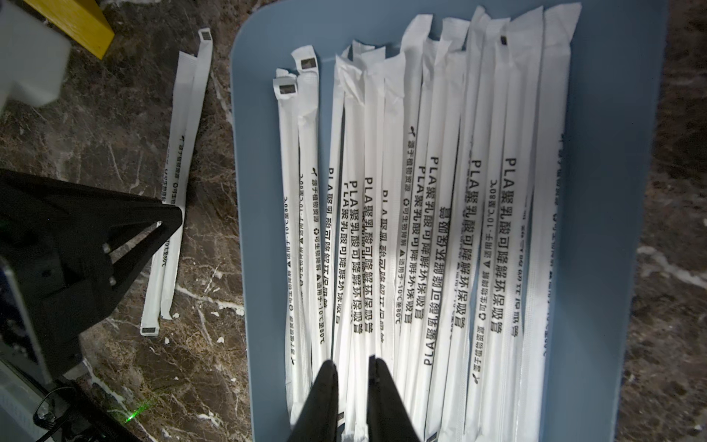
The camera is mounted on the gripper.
Q1. distance left right from fingers to the yellow block, in centimeters?
A1. 23.1 left

Q2. distance left right from fingers to the storage box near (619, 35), in centimeters?
A2. 11.0 right

Q3. What's the along-axis gap between the gripper tips and the yellow block, in centimeters? Leave out the unit.
A3. 19.6

Q4. Would the storage box remain out ahead of the end effector after it moves 3.2 cm forward?
A4. Yes.

